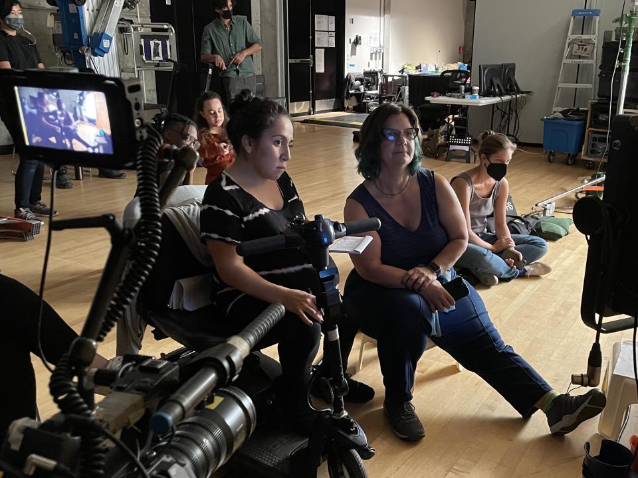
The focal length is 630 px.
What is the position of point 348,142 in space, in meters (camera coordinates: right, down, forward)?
(0.40, -1.30, 8.40)

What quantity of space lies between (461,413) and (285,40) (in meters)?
8.81

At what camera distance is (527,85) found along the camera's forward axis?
8.03 metres

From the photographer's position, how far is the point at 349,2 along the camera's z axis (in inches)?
441

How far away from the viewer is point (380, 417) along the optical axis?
2213 millimetres

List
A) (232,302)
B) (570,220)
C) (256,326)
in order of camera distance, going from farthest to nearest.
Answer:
(570,220) > (232,302) > (256,326)

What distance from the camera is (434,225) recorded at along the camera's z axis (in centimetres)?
224

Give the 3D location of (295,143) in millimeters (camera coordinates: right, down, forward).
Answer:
(-302, -1249, 8180)

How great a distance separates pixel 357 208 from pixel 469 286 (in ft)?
1.61

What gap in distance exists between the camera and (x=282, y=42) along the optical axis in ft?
33.0

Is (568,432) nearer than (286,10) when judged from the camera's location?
Yes

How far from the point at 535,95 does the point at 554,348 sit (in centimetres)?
604

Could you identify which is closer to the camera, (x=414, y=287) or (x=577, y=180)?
(x=414, y=287)

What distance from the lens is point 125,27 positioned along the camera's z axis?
6014 mm

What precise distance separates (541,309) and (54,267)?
2.74 m

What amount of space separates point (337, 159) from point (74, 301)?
14.3 ft

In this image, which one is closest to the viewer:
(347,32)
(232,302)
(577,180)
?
(232,302)

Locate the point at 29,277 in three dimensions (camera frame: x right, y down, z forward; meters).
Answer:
(-1.58, 0.21, 3.53)

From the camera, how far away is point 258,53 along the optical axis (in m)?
9.98

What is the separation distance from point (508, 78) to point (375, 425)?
6.56 metres

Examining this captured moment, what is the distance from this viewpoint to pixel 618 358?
211cm

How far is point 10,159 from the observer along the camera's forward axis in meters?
6.77

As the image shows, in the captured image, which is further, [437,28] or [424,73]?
[437,28]
